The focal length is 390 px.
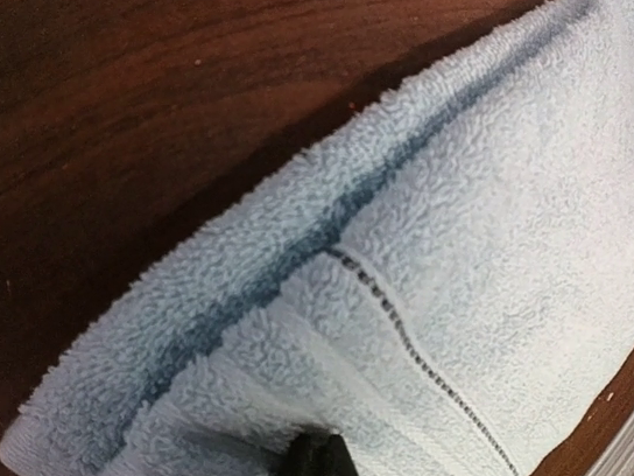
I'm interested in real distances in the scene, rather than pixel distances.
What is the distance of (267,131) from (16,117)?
0.176ft

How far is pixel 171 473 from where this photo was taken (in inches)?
2.67

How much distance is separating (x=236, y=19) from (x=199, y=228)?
1.81 inches

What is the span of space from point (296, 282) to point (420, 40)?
2.79 inches

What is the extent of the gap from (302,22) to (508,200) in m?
0.069

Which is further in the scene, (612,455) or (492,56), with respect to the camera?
(612,455)

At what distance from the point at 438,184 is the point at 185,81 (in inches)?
2.34

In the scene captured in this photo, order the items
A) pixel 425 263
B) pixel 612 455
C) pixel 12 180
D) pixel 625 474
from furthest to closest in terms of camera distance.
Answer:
pixel 625 474, pixel 612 455, pixel 425 263, pixel 12 180

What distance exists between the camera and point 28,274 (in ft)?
0.215

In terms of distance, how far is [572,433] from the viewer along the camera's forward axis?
0.548ft

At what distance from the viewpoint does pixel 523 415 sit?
0.118m

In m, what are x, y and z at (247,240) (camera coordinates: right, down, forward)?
(-0.013, 0.001, 0.075)

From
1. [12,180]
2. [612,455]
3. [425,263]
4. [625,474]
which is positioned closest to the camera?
[12,180]

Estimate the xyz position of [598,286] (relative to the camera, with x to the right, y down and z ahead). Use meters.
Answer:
(0.111, 0.018, 0.127)

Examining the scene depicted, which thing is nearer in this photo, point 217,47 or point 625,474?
point 217,47

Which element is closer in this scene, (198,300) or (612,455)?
(198,300)

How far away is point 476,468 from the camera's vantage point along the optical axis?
0.363 ft

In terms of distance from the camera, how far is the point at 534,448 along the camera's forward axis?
0.413ft

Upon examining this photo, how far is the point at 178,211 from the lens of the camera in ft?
0.252

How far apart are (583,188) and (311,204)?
99 mm

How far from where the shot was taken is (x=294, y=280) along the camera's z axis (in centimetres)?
7.9

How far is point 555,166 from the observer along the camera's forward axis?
0.343 feet

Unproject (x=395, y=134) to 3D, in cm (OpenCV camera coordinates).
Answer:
(1.8, -2.3, 8.5)
